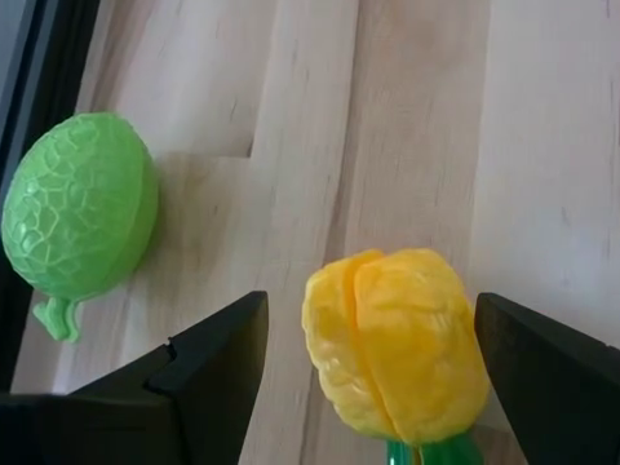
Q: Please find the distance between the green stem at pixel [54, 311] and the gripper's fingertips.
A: 12.1 cm
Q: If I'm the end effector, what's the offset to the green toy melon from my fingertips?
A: Left: 9.4 cm / up: 1.9 cm / forward: 3.5 cm
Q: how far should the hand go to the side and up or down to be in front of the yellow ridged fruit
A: Right: 0.4 cm / down: 0.1 cm
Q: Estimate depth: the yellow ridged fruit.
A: 11.1 cm
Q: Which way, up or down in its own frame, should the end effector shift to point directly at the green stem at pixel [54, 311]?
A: Down
